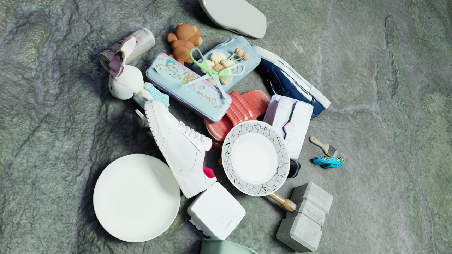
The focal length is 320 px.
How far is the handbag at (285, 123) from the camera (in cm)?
88.5
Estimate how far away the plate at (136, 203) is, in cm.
69.1
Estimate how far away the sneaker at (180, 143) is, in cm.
70.9
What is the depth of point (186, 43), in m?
0.814
